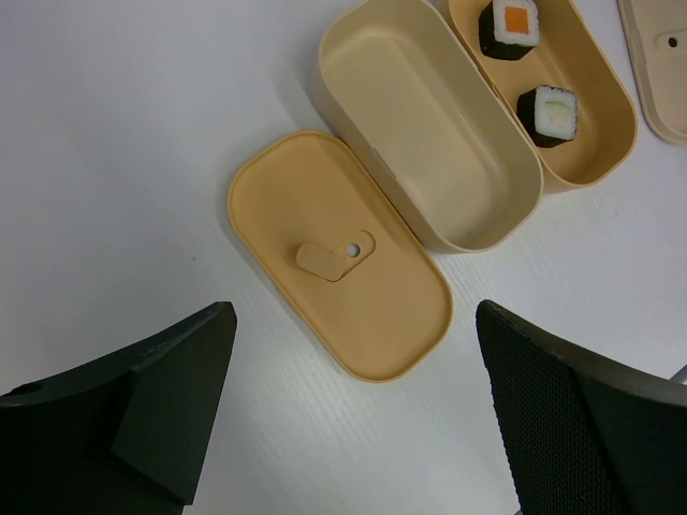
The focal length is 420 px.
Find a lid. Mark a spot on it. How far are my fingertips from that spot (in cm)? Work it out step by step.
Where the fingertips would meet: pixel (351, 312), depth ≈ 14.9 cm
Lid: pixel (308, 211), depth ≈ 29.7 cm
Forward = object depth - fingertip depth = 29.7 - 14.9 = 14.8 cm
Right of the fingertips ≈ -2.9 cm
Down from the fingertips ≈ -5.2 cm
Distance = √(forward² + right² + down²) = √(14.8² + (-2.9)² + (-5.2)²) = 16.0 cm
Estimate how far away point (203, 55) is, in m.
0.289
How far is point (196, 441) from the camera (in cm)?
11.6
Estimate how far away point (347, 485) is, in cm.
29.9
